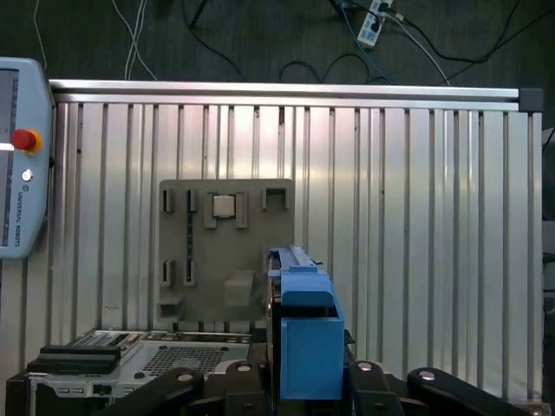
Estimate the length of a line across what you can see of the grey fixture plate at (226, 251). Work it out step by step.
True size ≈ 23.4 cm
Opposite edges: (223, 330), (225, 180)
Size in the image = √((225 - 223)² + (330 - 180)²) = 150 px
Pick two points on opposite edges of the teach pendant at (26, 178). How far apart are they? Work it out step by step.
True size ≈ 29.3 cm
Opposite edges: (26, 58), (26, 256)
Size in the image = 256 - 58 = 198 px
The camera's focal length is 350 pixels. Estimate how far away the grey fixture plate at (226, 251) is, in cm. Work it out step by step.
Depth = focal length × true size / size in the image = 350 × 23.4 / 150 = 54.6 cm
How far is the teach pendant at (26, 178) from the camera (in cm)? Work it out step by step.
Depth = focal length × true size / size in the image = 350 × 29.3 / 198 = 51.8 cm
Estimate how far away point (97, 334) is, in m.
0.507
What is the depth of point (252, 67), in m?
1.393
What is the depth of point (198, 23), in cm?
139.7
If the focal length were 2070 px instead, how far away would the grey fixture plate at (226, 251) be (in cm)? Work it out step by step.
Depth = focal length × true size / size in the image = 2070 × 23.4 / 150 = 322.9 cm
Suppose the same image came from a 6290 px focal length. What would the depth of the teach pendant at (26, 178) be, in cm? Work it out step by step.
Depth = focal length × true size / size in the image = 6290 × 29.3 / 198 = 930.8 cm
